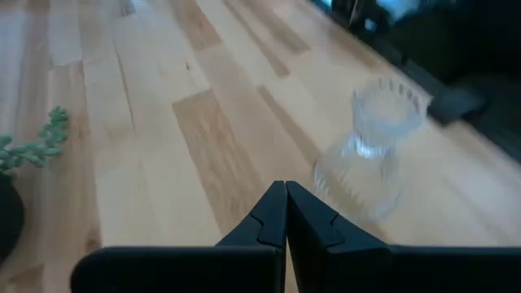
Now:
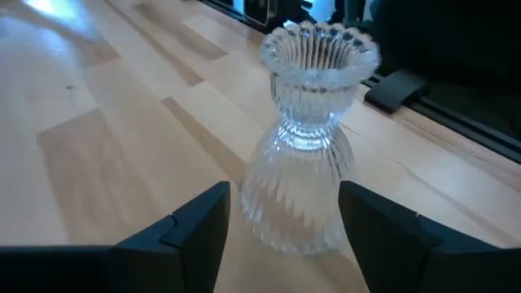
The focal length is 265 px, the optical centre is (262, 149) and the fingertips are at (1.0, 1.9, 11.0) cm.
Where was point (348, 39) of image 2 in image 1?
[410, 97]
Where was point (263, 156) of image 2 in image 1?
[336, 154]
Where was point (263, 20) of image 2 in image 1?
[347, 20]
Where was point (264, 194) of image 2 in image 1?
[332, 180]
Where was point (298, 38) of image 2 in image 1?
[376, 92]
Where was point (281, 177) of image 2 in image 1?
[346, 172]
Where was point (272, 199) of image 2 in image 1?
[337, 184]
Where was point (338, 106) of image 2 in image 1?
[395, 140]
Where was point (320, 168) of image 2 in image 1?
[374, 170]
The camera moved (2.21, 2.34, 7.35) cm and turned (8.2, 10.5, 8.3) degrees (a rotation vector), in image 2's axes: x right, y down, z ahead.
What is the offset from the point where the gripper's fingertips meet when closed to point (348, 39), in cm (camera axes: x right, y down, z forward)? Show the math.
In image 1: (410, 97)
Lens distortion: small
With the camera's turn undone = (410, 97) rotated by (-8.2, -10.5, -8.3) degrees = (344, 123)
Shift in y = 123 - 39 = 84 px
Pixels from centre = 123 - 149 = -26 px
Depth = (focal length * move down - pixels from centre * move ahead) / shift = (265 * 2.34 - (-26) * 7.35) / 84 = (620.1 - (-191.1)) / 84 = 811.2 / 84 = 9.7 cm
Right of the camera = (x - centre x) * depth / focal length = (348 - 262) * 9.7 / 265 = 3.1 cm
Down from the camera = (y - centre y) * depth / focal length = (39 - 149) * 9.7 / 265 = -4.0 cm
From the fingertips = (right, down, depth) - fingertips = (3.1, -4.0, 9.7) - (1.0, 1.9, 11.0) = (2.1, -5.9, -1.3) cm
Between the fingers? no
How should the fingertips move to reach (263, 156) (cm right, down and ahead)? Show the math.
In image 1: (336, 154)
Lens distortion: small
With the camera's turn undone = (336, 154) rotated by (-8.2, -10.5, -8.3) degrees = (289, 184)
Shift in y = 184 - 156 = 28 px
Pixels from centre = 184 - 149 = 35 px
Depth = (focal length * move down - pixels from centre * move ahead) / shift = (265 * 2.34 - 35 * 7.35) / 28 = (620.1 - 257.25) / 28 = 362.85 / 28 = 13.0 cm
Right of the camera = (x - centre x) * depth / focal length = (263 - 262) * 13.0 / 265 = 0.0 cm
Down from the camera = (y - centre y) * depth / focal length = (156 - 149) * 13.0 / 265 = 0.3 cm
From the fingertips = (right, down, depth) - fingertips = (0.0, 0.3, 13.0) - (1.0, 1.9, 11.0) = (-1.0, -1.6, 2.0) cm
Between the fingers? no
